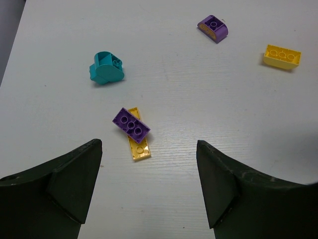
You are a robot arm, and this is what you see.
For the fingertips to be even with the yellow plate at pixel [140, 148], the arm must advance 10.1 centimeters.
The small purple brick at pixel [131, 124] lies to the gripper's left.
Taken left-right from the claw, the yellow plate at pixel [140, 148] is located 2.1 centimeters left.
